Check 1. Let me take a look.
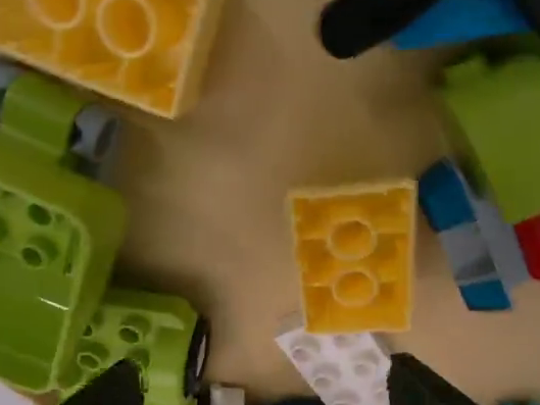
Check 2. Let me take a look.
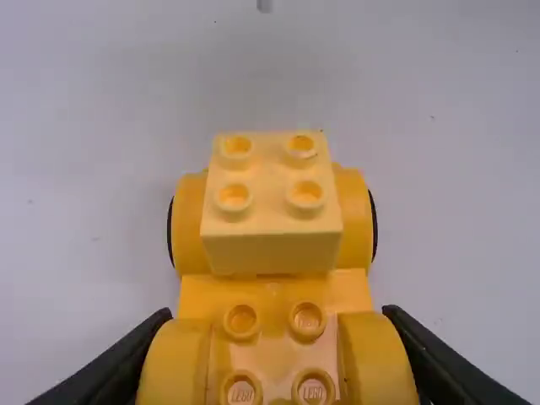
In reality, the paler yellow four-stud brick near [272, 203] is 0.032 meters wide.
